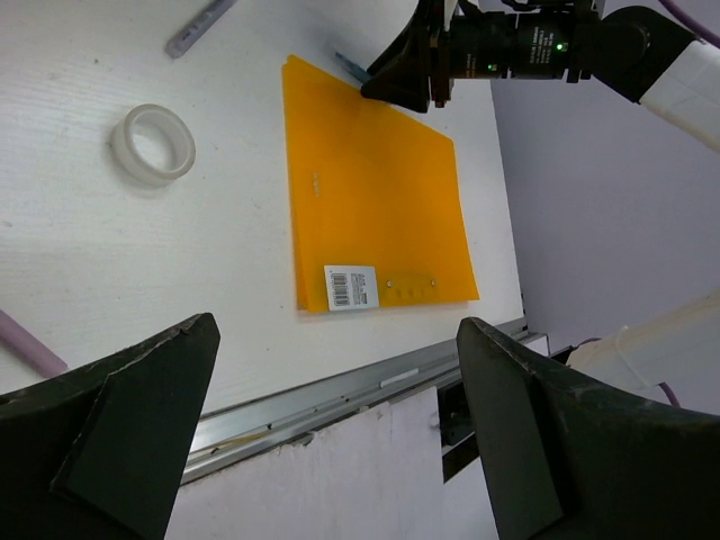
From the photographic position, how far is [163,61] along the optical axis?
0.323 m

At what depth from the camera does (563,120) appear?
778 mm

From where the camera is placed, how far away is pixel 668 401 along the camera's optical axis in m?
0.689

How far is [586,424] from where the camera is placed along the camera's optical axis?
67mm

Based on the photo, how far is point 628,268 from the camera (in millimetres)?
729

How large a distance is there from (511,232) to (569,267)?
127 mm

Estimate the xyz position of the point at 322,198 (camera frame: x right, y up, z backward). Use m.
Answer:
(-0.028, 0.073, -0.427)

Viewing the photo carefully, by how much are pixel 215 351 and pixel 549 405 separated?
0.357ft

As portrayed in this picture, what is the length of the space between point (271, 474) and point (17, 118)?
296 mm

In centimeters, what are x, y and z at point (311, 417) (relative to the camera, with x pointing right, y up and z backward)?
(-3.6, -12.9, -39.6)

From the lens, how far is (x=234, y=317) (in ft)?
1.127

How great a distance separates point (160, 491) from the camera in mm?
108

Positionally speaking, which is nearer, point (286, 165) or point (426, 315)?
point (286, 165)

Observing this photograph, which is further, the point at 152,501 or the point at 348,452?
the point at 348,452

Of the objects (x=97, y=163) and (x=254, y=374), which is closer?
(x=97, y=163)

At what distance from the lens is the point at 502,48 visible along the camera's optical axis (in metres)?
0.393

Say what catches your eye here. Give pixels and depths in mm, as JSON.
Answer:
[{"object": "purple pen", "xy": [29, 341], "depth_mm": 238}]

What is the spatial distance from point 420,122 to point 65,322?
0.476 meters
